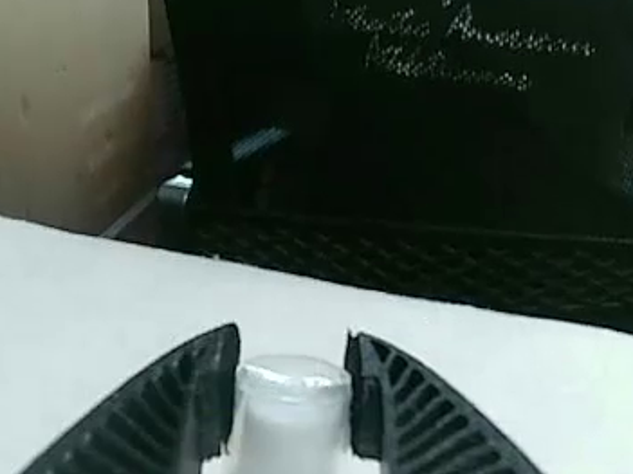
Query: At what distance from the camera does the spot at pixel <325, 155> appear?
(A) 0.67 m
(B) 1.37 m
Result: (A) 0.67 m
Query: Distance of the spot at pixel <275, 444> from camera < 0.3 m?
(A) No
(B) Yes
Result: (B) Yes
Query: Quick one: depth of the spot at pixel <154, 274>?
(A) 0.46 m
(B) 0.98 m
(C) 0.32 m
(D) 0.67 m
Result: (A) 0.46 m
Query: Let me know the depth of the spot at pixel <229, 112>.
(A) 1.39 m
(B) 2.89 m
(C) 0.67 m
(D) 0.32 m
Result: (C) 0.67 m
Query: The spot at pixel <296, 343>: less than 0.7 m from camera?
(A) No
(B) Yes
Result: (B) Yes
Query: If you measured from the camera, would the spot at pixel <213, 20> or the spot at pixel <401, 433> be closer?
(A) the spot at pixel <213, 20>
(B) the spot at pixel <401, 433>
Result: (B) the spot at pixel <401, 433>
